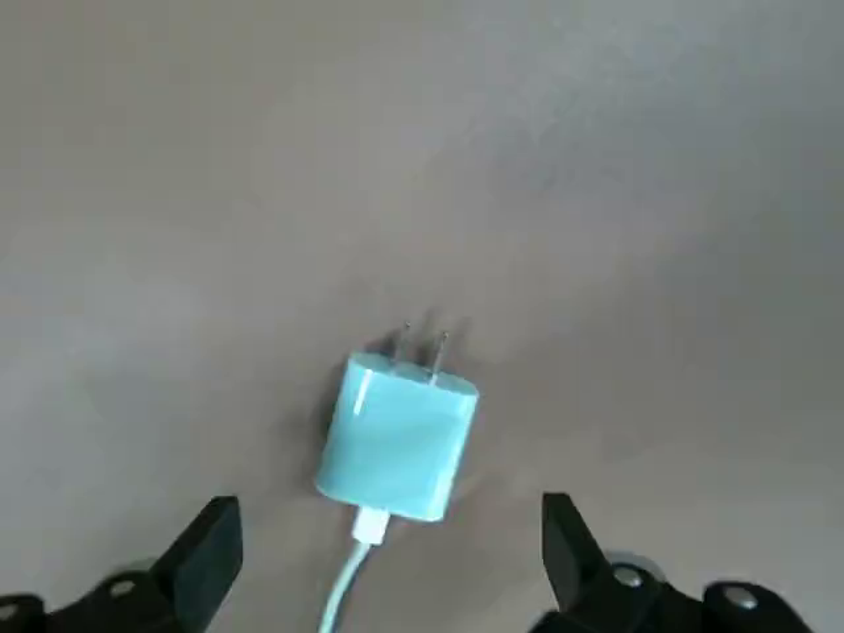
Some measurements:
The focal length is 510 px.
What's the camera depth reading for the white Apple phone charger at (396, 433)? Use cm. Answer: 15.6
Lining up with the white Apple phone charger at (396, 433) — what's the left/right and up/down move for the gripper? Use cm. Use signs: + is right and up. Answer: 0.0, 1.9
